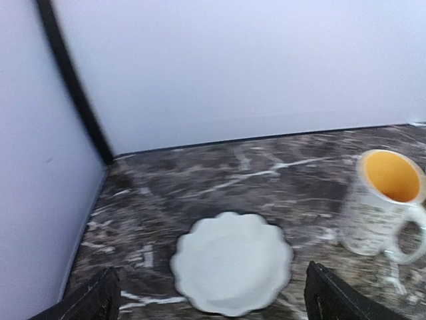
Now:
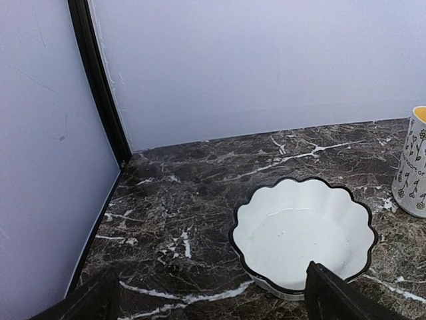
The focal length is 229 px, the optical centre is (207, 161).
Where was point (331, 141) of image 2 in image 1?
[296, 156]
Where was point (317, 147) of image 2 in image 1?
[280, 163]
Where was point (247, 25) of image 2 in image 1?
[216, 38]
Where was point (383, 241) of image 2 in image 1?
hidden
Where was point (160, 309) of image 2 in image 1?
[124, 306]
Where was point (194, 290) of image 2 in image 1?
[150, 294]
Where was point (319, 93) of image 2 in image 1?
[291, 103]
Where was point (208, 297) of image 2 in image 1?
[159, 300]
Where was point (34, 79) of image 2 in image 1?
[18, 115]
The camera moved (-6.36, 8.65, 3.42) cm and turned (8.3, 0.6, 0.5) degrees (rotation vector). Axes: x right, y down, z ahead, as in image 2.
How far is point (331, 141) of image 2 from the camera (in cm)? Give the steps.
Match in image 1: (296, 156)
Lens distortion: too large to triangulate
Depth by eye ≈ 37.9 cm
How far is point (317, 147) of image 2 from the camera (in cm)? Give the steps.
Match in image 1: (280, 163)
Lens distortion: too large to triangulate
Depth by eye ≈ 37.1 cm
